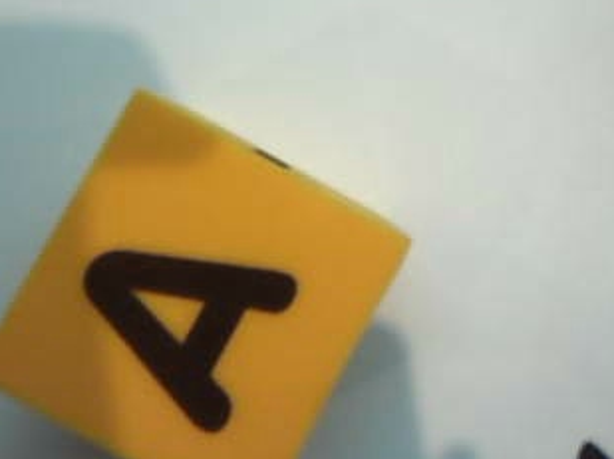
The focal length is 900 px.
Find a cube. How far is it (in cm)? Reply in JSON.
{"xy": [185, 320], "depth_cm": 13.6}
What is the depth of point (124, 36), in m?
0.189
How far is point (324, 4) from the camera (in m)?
0.190
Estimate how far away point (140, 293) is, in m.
0.136
